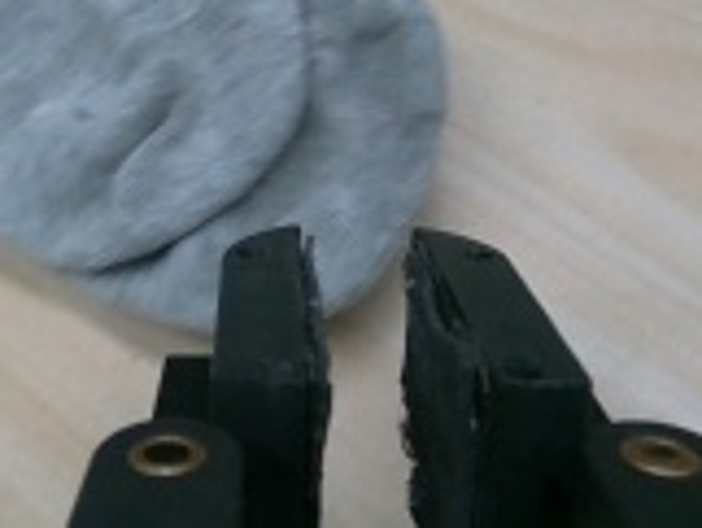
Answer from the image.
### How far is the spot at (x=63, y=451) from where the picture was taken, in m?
Roughly 0.138m.

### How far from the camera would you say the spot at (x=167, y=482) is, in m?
Roughly 0.065m.

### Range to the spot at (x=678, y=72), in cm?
Roughly 16.9cm.

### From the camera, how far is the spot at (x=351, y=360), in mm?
Roughly 141mm.

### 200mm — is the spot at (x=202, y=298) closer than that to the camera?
Yes.

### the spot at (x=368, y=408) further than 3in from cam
Yes.

